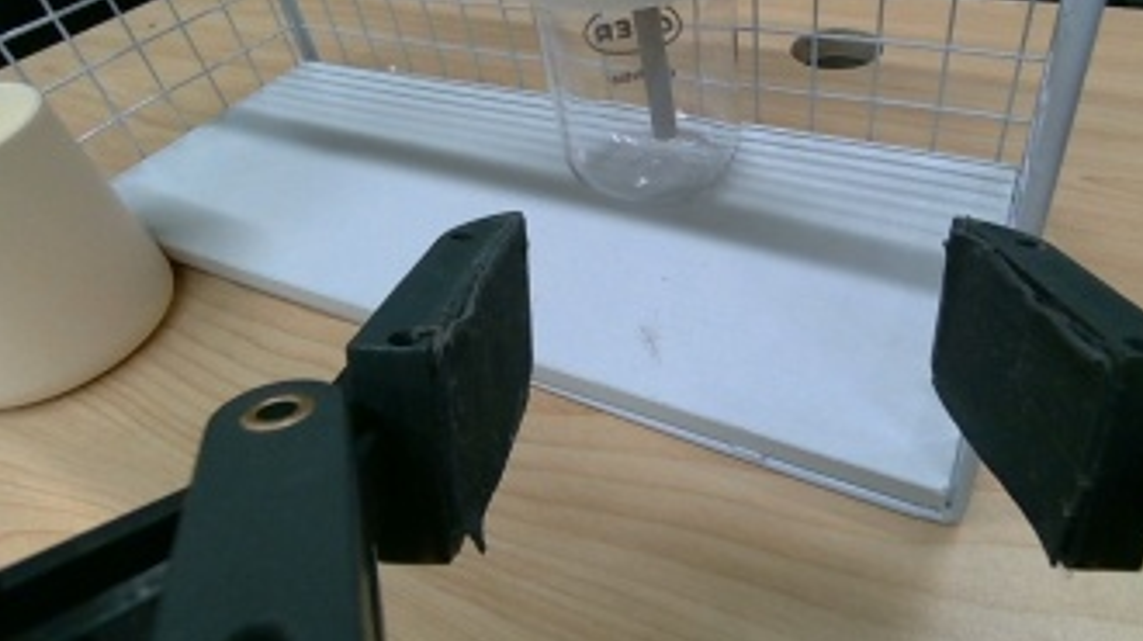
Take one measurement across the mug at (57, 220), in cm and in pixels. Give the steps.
Actual span: about 9.7 cm
Endpoints: (57, 116), (57, 393)
Span in the image = 393 - 116 = 277 px
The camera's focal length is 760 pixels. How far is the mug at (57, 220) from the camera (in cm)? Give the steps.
Depth = focal length * actual span / span in the image = 760 * 9.7 / 277 = 26.6 cm
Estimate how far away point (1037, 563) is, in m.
0.19
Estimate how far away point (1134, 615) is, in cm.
17.8
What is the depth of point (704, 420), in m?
0.22
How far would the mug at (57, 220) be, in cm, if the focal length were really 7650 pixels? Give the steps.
Depth = focal length * actual span / span in the image = 7650 * 9.7 / 277 = 267.9 cm
